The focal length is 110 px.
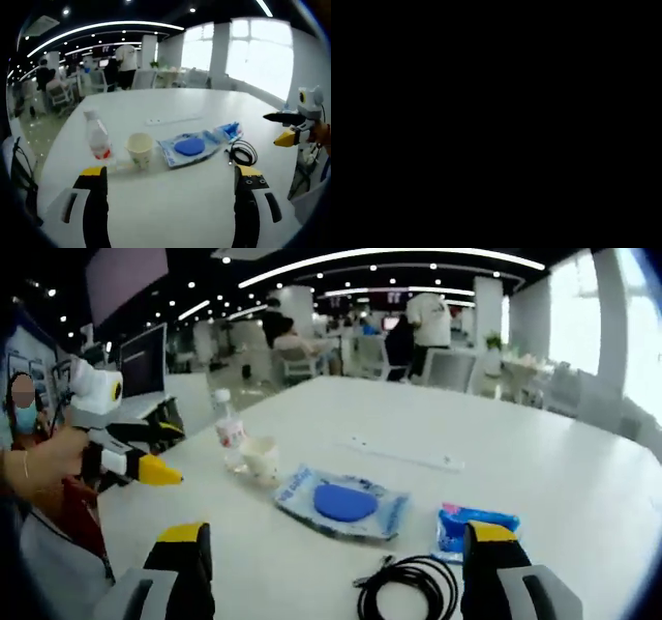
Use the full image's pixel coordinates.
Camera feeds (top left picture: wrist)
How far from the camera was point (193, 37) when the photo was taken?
10.464 ft

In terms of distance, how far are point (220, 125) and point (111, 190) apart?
0.508 metres

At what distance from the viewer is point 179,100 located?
74.3 centimetres

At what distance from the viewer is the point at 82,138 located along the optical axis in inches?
12.56

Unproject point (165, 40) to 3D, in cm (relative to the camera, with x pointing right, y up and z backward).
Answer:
(-26.3, 458.2, -506.6)

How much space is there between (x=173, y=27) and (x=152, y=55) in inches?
84.52

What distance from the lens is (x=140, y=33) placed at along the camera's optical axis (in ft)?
13.395

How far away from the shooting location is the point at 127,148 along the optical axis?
0.219 metres

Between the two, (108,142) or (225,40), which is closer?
(108,142)

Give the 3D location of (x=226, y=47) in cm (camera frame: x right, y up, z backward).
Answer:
(148.9, 193.8, -213.6)

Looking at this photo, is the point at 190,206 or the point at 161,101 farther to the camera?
the point at 161,101

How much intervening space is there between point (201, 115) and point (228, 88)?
4.229 feet

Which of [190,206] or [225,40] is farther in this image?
[225,40]

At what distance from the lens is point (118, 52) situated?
1697 millimetres

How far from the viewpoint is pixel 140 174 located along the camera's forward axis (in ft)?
0.808

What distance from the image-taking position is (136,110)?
561 mm

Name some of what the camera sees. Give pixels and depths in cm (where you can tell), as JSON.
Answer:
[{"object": "round white table", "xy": [170, 201], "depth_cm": 19.0}, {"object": "small blue packet", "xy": [228, 131], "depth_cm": 40.6}, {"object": "coiled black cable", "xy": [242, 153]}, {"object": "paper cup", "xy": [140, 150]}, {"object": "clear water bottle", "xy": [98, 139]}]

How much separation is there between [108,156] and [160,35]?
665.4 cm
